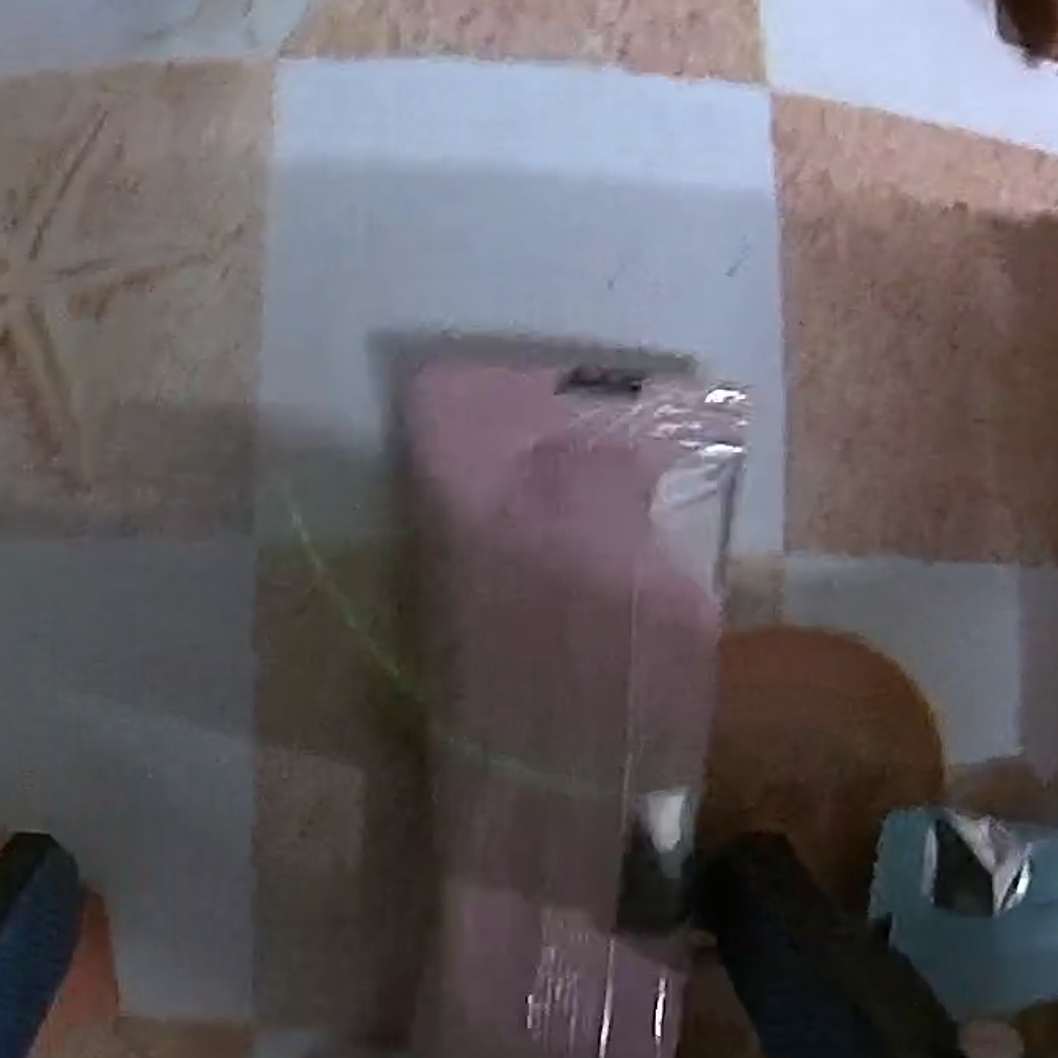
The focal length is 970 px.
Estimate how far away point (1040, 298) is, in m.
0.11
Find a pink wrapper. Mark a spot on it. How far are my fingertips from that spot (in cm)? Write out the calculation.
Where the fingertips would meet: at (393, 843), depth ≈ 13.1 cm
Pink wrapper: at (568, 496), depth ≈ 10.5 cm
Forward = object depth − fingertip depth = 10.5 − 13.1 = -2.6 cm
Right of the fingertips ≈ 1.9 cm
Down from the fingertips ≈ -4.5 cm
Total distance = √(forward² + right² + down²) = √((-2.6)² + 1.9² + (-4.5)²) = 5.5 cm
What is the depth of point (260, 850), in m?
0.12
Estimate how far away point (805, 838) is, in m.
0.12
